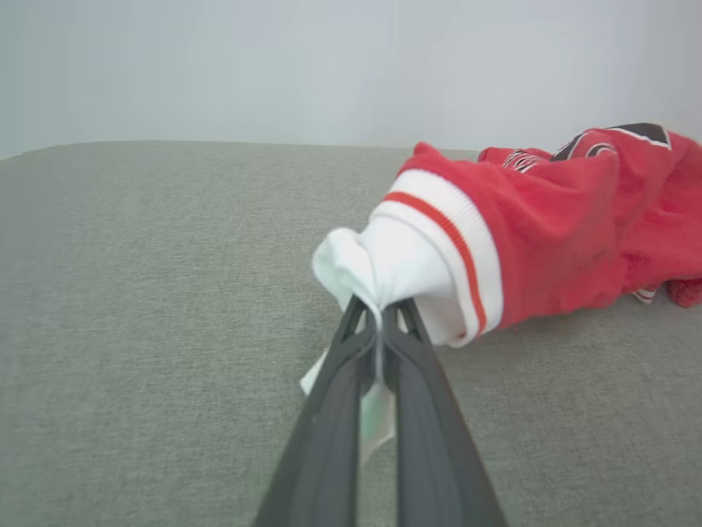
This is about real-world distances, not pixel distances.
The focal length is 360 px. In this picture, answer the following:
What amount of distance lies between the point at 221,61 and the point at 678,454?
59.4 cm

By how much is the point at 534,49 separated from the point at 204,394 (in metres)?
0.620

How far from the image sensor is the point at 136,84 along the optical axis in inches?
19.41

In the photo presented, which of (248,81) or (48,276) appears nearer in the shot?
(48,276)

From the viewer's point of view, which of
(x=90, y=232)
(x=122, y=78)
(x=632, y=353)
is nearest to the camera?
(x=632, y=353)

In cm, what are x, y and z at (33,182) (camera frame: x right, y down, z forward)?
(-25.3, -6.4, 28.8)

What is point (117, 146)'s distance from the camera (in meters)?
0.358

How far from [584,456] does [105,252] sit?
0.273 metres

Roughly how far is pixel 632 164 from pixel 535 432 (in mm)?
135

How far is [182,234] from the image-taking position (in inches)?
9.15

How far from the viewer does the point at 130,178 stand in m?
0.294

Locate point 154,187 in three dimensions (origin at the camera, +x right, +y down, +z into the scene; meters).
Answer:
(-0.151, -0.059, 0.282)

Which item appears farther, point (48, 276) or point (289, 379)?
point (48, 276)

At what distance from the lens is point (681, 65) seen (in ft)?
1.762

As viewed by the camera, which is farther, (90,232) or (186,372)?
(90,232)

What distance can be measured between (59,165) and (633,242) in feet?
1.429

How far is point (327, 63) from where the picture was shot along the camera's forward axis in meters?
0.503

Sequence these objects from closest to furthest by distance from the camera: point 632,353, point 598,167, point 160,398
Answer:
1. point 598,167
2. point 160,398
3. point 632,353

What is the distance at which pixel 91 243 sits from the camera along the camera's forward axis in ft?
0.729

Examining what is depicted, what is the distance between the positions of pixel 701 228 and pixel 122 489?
32.0 cm

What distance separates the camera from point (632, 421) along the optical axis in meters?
0.151

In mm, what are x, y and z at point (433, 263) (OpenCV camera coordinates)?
(21, 0, 89)

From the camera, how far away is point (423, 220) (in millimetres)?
89
